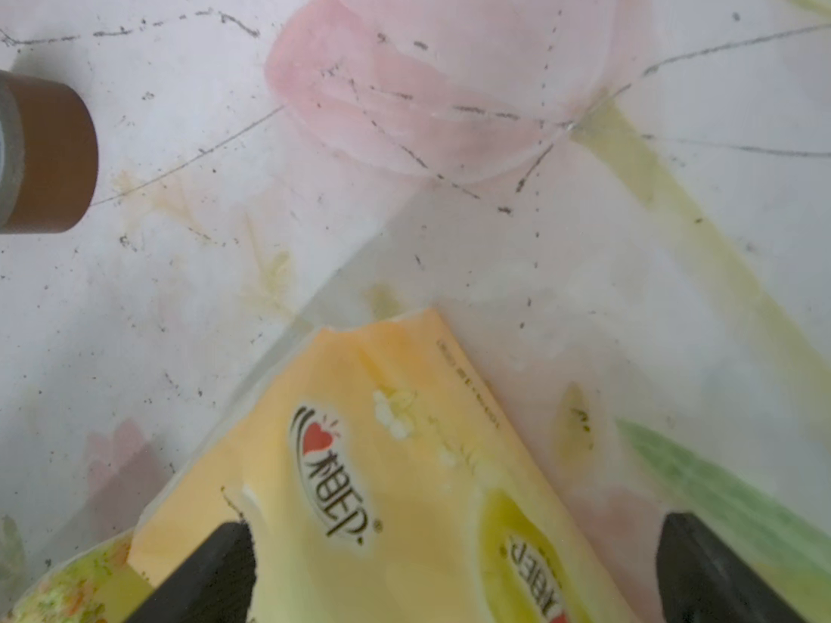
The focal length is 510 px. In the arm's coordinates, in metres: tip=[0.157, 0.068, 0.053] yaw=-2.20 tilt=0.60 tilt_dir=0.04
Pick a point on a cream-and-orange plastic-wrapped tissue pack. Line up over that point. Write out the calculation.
Cream-and-orange plastic-wrapped tissue pack: at (436, 598)
Where the gripper would land: (458, 541)
Error right in the image ~ -0.003 m
Error up in the image ~ -0.010 m
Image right, in the arm's axes = (cos(yaw), sin(yaw)) = (cos(-2.20), sin(-2.20)) = (-0.589, -0.808)
Image up, in the arm's axes = (-sin(yaw), cos(yaw)) = (0.808, -0.589)
Move = error right * image right + error up * image up = -0.003 * (-0.589, -0.808) + (-0.010) * (0.808, -0.589) = (-0.006, 0.008) m
New position = tip + move = (0.157, 0.068) + (-0.006, 0.008) = (0.151, 0.076) m
Length of the move = sqrt((-0.006)**2 + 0.008**2) = 0.010 m
Already lined up (within 0.02 m)? 0.010 < 0.02, so yes
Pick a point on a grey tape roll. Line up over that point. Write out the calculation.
Grey tape roll: at (13, 125)
Where the gripper would land: (458, 541)
Error right in the image ~ -0.169 m
Error up in the image ~ 0.091 m
Image right, in the arm's axes = (cos(yaw), sin(yaw)) = (cos(-2.20), sin(-2.20)) = (-0.589, -0.808)
Image up, in the arm's axes = (-sin(yaw), cos(yaw)) = (0.808, -0.589)
Move = error right * image right + error up * image up = -0.169 * (-0.589, -0.808) + 0.091 * (0.808, -0.589) = (0.173, 0.083) m
New position = tip + move = (0.157, 0.068) + (0.173, 0.083) = (0.330, 0.151) m
Length of the move = sqrt(0.173**2 + 0.083**2) = 0.192 m
Already lined up (within 0.02 m)? 0.192 >= 0.02, so no
